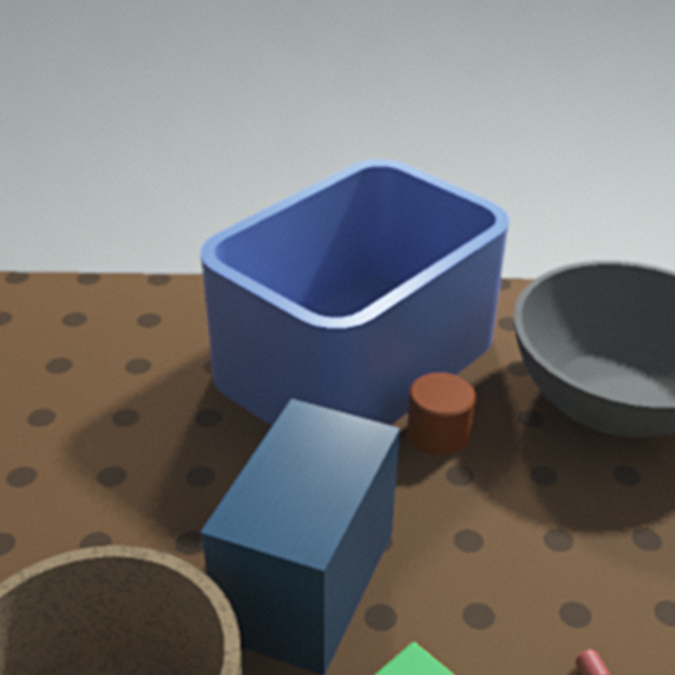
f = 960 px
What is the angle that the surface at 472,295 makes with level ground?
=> 90 deg
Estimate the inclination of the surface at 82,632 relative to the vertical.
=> 6 deg
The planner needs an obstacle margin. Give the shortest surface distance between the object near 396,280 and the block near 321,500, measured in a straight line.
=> 3.1 centimeters
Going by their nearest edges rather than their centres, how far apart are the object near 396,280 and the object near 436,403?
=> 0.5 centimeters
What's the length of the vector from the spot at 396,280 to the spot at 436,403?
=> 11.8 centimeters
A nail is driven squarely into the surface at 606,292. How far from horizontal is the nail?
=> 23 deg
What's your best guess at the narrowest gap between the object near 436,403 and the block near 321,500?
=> 4.6 centimeters
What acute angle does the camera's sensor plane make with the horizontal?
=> 53 deg
